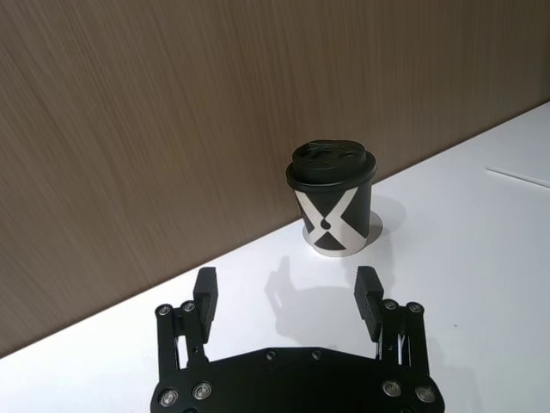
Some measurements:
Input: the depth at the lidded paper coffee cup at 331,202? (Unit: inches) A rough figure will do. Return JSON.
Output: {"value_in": 12}
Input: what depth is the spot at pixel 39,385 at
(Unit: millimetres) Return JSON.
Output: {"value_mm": 297}
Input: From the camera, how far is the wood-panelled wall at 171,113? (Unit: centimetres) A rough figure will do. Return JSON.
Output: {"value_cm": 33}
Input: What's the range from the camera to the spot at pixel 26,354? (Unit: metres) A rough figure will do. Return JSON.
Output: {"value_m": 0.33}
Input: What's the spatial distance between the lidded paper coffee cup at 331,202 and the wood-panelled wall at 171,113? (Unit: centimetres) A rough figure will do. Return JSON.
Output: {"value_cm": 18}
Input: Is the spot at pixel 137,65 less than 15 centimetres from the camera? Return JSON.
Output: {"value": false}
